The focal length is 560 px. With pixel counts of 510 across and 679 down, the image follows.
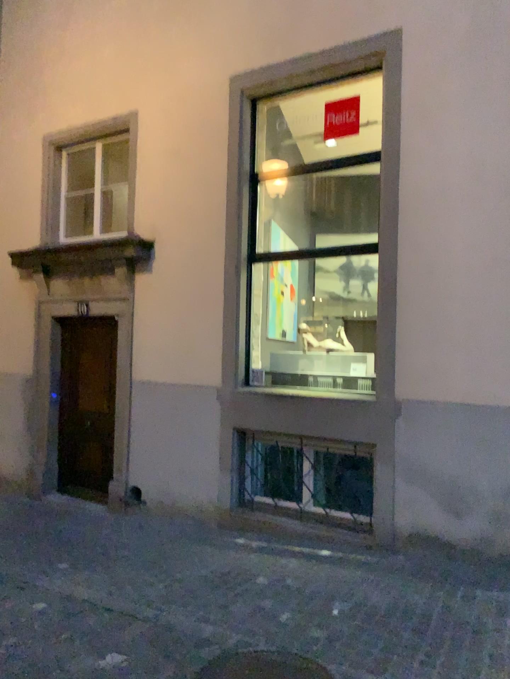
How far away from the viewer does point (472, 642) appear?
10.1 ft

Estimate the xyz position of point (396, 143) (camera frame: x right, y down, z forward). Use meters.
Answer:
(1.20, -1.60, 4.76)

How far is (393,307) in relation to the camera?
480 cm

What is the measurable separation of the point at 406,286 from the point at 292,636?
2.83 metres

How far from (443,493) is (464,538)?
0.36m

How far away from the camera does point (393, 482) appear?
4746 millimetres

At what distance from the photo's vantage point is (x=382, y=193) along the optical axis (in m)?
4.84

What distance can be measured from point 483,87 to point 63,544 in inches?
202

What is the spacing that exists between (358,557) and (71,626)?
2155 mm

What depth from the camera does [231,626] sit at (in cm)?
336

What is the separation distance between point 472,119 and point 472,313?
1533 mm

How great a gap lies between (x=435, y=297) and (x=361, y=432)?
1330 mm

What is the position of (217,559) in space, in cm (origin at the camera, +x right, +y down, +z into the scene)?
(-28, 179, 443)

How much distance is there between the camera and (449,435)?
450 centimetres

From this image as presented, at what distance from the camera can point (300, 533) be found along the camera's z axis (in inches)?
197

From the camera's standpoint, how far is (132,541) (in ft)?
16.3

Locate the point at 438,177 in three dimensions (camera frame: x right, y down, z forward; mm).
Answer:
(1513, -1269, 4629)

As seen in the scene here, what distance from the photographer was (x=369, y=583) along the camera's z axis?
3.89 metres
